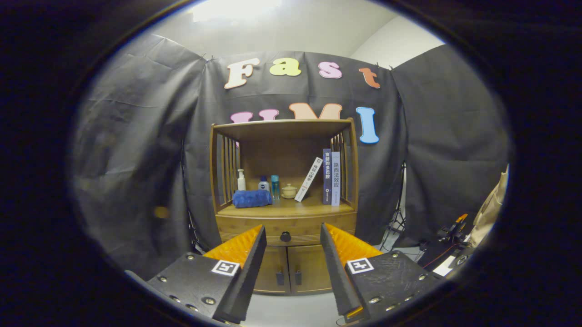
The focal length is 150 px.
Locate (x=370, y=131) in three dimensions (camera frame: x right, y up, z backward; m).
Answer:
(0.548, 0.321, -0.949)

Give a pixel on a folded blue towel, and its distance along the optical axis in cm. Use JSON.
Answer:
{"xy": [251, 198], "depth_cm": 60.9}

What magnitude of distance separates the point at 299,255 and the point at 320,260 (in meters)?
0.098

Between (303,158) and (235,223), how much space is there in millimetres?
558

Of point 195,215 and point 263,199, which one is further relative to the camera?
point 195,215

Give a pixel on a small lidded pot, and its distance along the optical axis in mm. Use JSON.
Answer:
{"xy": [289, 191], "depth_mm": 768}

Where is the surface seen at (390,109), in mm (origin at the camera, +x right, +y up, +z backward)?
(800, 580, -959)

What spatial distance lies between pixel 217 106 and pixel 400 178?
154.9 centimetres

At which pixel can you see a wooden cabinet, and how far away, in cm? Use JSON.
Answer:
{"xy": [285, 213], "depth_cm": 53.7}

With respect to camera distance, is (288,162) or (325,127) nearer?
(325,127)

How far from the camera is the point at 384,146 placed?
0.958m

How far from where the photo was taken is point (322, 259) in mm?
513

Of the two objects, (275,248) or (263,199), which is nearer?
(275,248)

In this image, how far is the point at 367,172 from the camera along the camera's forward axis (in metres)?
0.966

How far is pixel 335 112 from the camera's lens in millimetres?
891

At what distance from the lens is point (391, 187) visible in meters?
1.022

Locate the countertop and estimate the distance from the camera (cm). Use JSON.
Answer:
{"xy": [313, 208], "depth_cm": 59.4}

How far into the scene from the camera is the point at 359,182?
971 mm

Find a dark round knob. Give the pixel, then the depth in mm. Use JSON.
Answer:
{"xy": [285, 236], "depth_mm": 477}

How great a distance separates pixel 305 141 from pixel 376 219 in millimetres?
948

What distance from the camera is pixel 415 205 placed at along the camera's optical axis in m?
0.962

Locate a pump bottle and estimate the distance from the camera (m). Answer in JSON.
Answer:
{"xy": [241, 180], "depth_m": 0.762}

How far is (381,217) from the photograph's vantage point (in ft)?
3.527
